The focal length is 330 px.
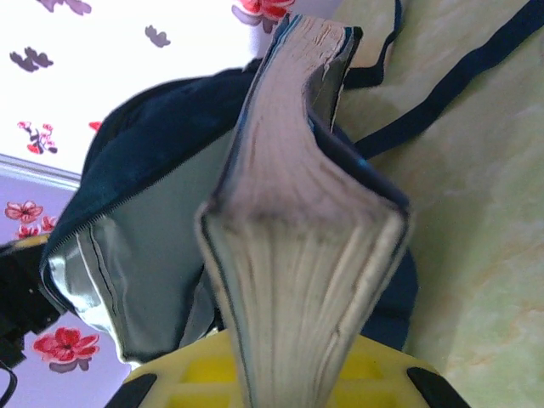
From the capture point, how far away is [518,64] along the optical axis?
23.0 cm

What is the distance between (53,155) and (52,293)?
660 mm

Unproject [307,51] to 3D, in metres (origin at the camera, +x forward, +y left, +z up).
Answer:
(0.082, -0.008, 0.038)

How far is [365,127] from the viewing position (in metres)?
0.361

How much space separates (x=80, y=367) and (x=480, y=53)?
0.828 m

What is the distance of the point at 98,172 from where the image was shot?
0.235 m

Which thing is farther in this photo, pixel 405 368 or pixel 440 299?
pixel 440 299

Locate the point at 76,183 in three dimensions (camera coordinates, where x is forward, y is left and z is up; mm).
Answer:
(820, 495, 54)

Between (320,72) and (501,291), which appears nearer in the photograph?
(320,72)

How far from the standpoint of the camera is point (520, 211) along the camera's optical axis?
206mm

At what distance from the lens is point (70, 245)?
233 mm

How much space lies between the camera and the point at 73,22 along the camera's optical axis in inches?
20.17

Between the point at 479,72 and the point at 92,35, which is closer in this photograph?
the point at 479,72

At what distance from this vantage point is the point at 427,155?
279mm

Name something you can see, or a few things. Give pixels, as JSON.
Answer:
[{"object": "blue book", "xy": [297, 212]}]

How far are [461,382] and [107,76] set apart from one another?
2.193 ft

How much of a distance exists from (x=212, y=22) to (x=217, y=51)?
0.050 m

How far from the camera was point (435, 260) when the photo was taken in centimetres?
24.9
